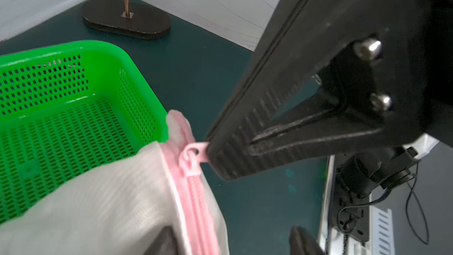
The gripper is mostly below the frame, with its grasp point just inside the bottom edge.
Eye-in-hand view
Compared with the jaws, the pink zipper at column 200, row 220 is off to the left.
